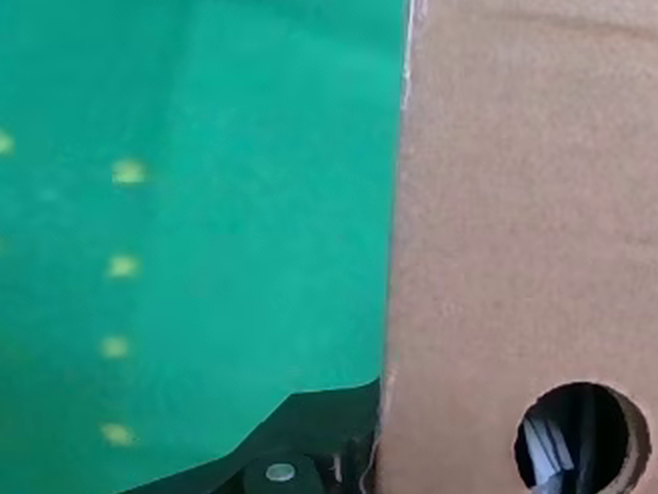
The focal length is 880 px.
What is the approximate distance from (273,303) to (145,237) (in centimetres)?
8.2

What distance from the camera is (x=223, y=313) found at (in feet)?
1.77

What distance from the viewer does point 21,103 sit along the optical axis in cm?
54.1

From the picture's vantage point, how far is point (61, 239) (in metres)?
0.53

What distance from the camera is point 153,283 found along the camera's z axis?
53.8cm

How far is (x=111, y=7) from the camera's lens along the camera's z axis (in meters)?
0.56

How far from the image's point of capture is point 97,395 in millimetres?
525

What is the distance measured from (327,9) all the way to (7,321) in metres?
0.27

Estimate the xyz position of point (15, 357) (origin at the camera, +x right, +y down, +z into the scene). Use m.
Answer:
(-0.172, 0.063, 0.522)

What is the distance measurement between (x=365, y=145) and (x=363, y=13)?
0.09 metres

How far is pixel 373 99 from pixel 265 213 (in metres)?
0.10

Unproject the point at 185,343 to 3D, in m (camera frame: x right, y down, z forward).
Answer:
(-0.083, 0.058, 0.536)

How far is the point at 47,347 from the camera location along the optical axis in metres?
0.53

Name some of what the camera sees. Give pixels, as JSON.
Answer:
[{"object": "cardboard box", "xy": [563, 249]}]

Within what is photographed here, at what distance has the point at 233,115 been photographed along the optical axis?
557 millimetres
